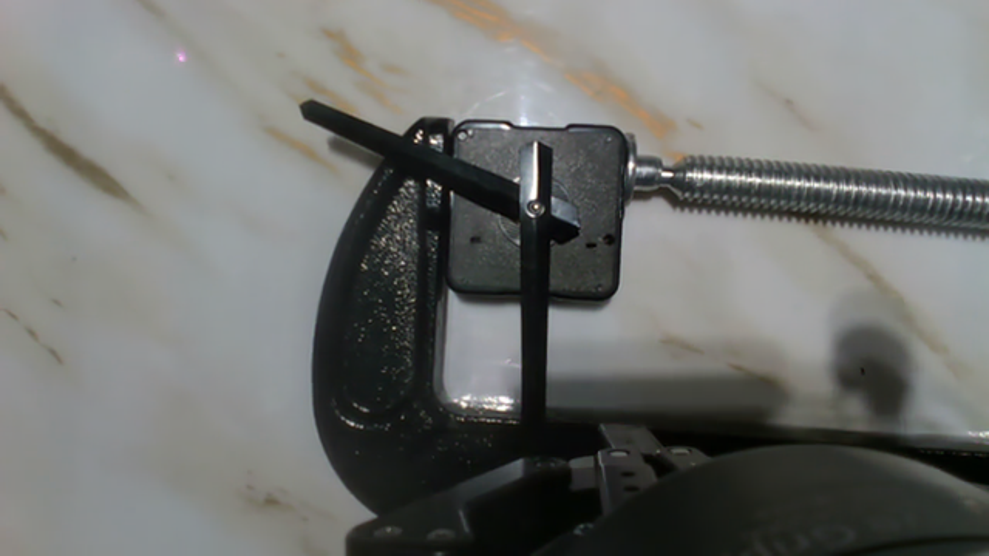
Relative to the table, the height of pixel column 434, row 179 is 25 millimetres.
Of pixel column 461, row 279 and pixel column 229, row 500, pixel column 461, row 279 is higher.
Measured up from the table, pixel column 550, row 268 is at 26 millimetres.
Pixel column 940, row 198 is 15 millimetres above the table.
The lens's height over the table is 245 millimetres.
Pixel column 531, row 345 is 24 millimetres above the table.
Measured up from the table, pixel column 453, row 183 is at 29 millimetres.
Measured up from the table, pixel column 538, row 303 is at 25 millimetres.
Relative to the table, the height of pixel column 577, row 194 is 27 millimetres.
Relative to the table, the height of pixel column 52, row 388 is 0 millimetres.
